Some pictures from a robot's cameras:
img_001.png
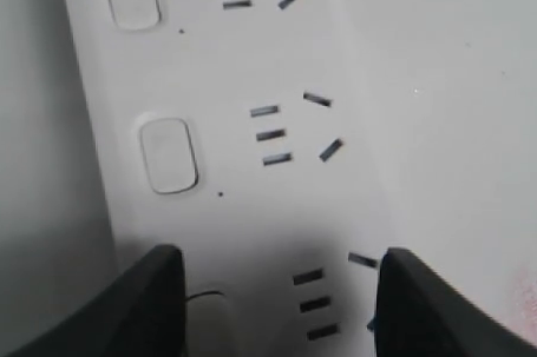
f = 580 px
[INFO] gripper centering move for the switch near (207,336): left: 16 mm, down: 8 mm
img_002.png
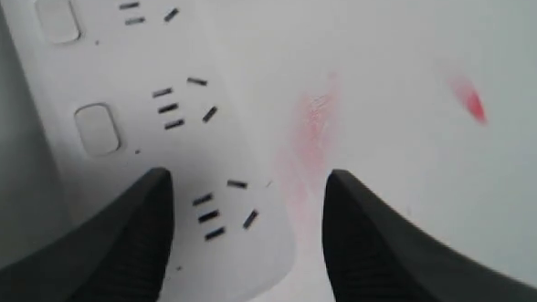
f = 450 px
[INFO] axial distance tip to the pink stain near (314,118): 107 mm
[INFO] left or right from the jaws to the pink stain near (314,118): right
